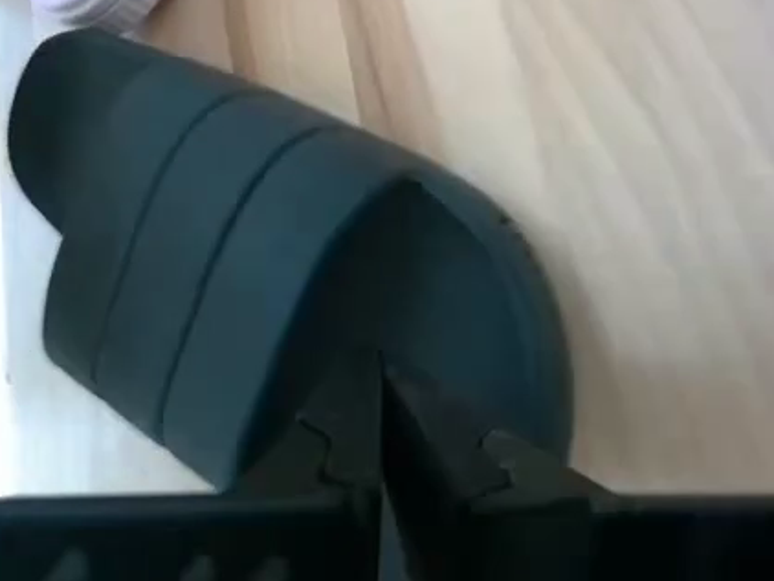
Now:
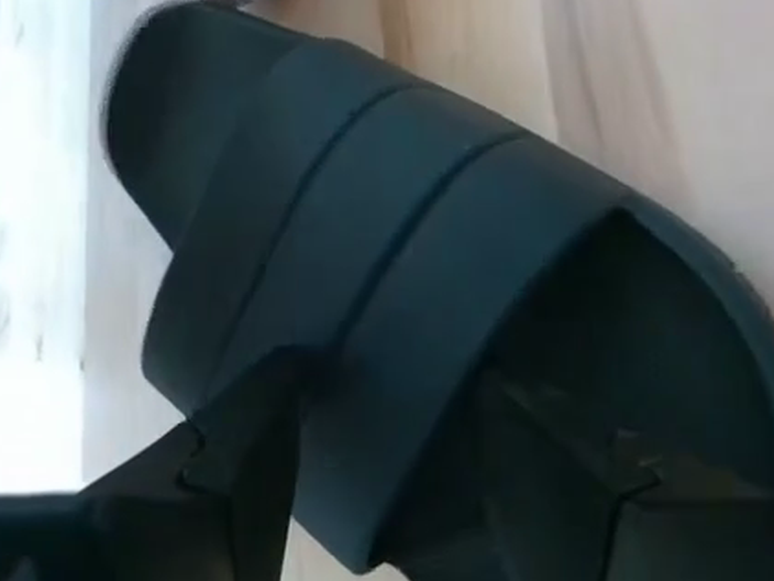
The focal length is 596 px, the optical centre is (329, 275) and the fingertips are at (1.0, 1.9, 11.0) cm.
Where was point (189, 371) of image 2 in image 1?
[79, 346]
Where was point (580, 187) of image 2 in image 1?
[374, 162]
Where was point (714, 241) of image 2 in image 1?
[487, 195]
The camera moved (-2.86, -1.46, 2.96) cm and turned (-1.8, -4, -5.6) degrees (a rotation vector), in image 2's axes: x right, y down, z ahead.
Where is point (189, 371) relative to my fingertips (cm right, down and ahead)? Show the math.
Match in image 1: (79, 346)
Lens distortion: small
With the camera's turn undone = (79, 346) rotated by (1.8, 4, 5.6) degrees = (123, 303)
Disparity in y = 303 - 371 = -68 px
Pixels from centre = 303 - 275 = 28 px
Depth = (focal length * move down - pixels from centre * move ahead) / disparity = (596 * (-1.46) - 28 * 2.96) / (-68) = (-870.16 - 82.88) / (-68) = -953.04 / (-68) = 14.0 cm
Right of the camera = (x - centre x) * depth / focal length = (189 - 329) * 14.0 / 596 = -3.3 cm
Down from the camera = (y - centre y) * depth / focal length = (371 - 275) * 14.0 / 596 = 2.3 cm
Offset = (right, down, depth) - fingertips = (-3.3, 2.3, 14.0) - (1.0, 1.9, 11.0) = (-4.3, 0.4, 3.0) cm
Would the fingertips close on that exact spot? no
